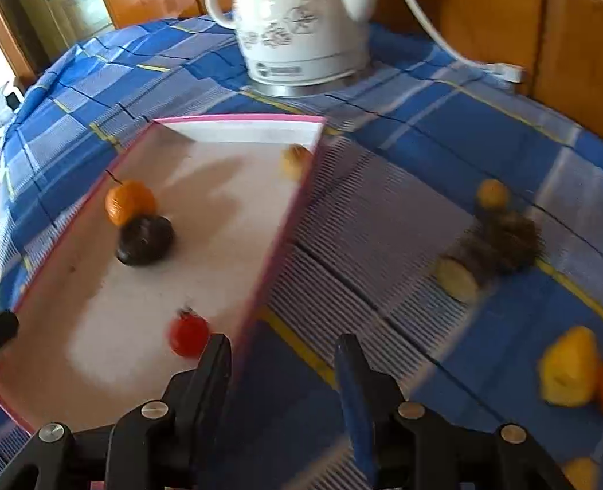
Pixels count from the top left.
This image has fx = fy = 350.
Euclidean distance the yellow fruit at <567, 367> to the spiky dark fruit at <512, 239> (cm) ... 8.7
depth of the spiky dark fruit at <512, 239> (cm) ... 19.4
depth excess of point <358, 66> over point <35, 243> (cm) ... 6.9
est. distance point <345, 220> to point <157, 275> (cm) ... 14.0
the yellow fruit at <567, 367> camera range (cm) ... 14.2
point <345, 220> range from camera (cm) ... 24.5
